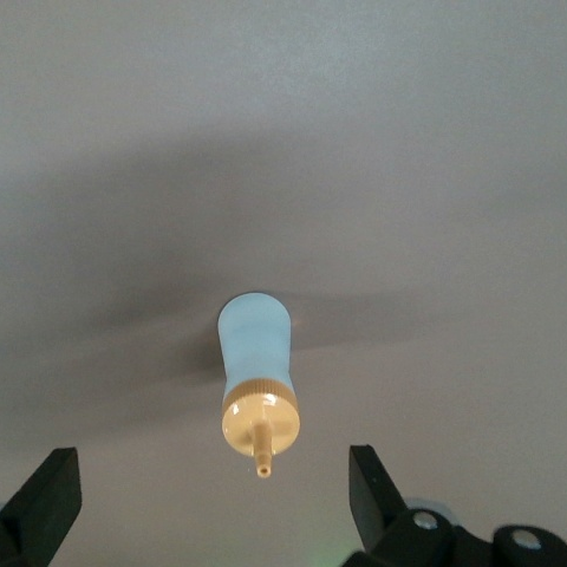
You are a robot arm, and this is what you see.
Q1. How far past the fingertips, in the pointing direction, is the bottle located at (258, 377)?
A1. approx. 0.150 meters

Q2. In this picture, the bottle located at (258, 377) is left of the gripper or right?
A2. right

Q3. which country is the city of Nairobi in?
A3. Kenya

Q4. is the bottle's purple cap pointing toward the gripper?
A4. the cap is yellowish-orange, not purple

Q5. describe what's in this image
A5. A small light blue squeeze bottle with a yellowish-orange nozzle cap lies on a plain grey surface, with black gripper fingers at the bottom corners.

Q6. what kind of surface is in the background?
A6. plain, smooth grey surface

